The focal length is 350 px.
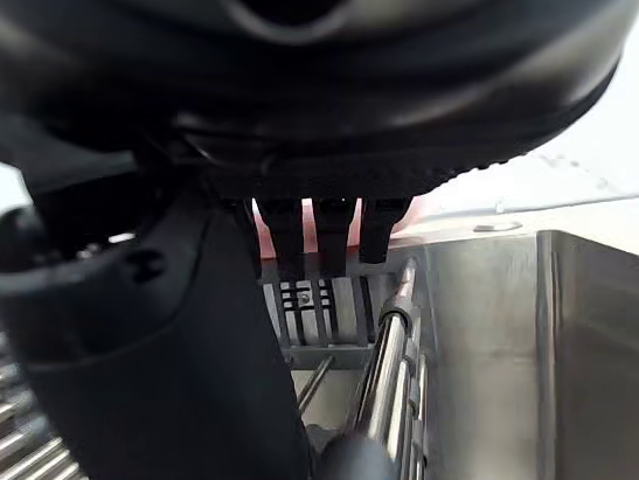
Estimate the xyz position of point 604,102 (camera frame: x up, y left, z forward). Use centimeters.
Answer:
(12.9, -26.6, 32.6)

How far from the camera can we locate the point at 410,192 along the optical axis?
7.7cm

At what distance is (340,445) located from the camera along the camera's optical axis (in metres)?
0.065

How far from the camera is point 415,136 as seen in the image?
5.6cm

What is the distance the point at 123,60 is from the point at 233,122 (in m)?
0.015

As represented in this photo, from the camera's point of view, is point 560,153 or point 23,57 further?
point 560,153

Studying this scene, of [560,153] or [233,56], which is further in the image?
[560,153]

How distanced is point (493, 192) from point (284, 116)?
385mm

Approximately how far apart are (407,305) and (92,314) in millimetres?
115

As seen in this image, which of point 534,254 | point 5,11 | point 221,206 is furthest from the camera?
point 534,254

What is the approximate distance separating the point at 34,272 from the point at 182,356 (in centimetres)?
2.1

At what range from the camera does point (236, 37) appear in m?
0.043

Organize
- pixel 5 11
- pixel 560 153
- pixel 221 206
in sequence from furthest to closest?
pixel 560 153 → pixel 221 206 → pixel 5 11

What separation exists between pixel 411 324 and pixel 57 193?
11.2cm

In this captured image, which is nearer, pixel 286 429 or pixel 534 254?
pixel 286 429

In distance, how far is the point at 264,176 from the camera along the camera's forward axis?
0.211 ft

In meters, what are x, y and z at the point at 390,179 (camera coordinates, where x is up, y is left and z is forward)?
(0.012, -0.014, 0.070)

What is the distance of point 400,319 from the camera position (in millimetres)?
125

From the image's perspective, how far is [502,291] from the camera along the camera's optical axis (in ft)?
0.774

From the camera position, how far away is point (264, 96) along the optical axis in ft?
0.160

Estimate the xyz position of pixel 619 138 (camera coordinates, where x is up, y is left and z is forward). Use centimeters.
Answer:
(9.6, -28.3, 32.9)

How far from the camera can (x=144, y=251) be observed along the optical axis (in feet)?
0.153
